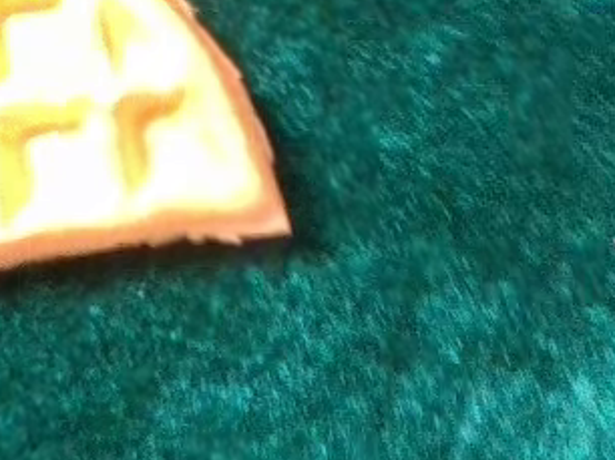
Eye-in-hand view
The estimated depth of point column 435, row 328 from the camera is 0.266 m.
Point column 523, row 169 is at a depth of 0.265 m.
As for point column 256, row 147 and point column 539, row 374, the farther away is point column 539, row 374.
